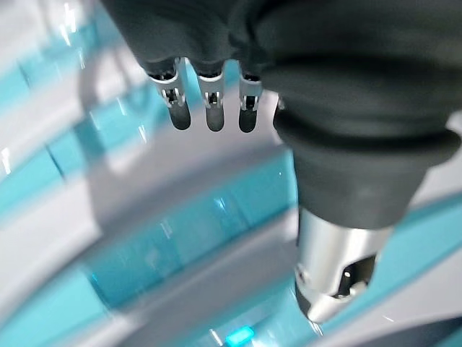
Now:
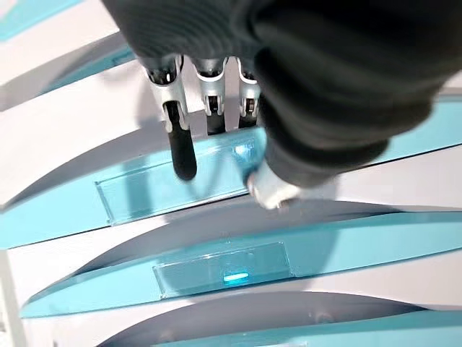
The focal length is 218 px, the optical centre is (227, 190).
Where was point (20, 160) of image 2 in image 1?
out of view
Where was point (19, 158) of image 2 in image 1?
out of view
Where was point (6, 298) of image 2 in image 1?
out of view
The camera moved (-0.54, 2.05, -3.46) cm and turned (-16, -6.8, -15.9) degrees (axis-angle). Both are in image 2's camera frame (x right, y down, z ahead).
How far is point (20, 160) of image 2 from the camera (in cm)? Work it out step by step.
Match in image 1: out of view, so can't triangulate
Depth ≈ 20.0 cm
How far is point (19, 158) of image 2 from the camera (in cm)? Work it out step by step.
Match in image 1: out of view, so can't triangulate
Depth ≈ 20.0 cm
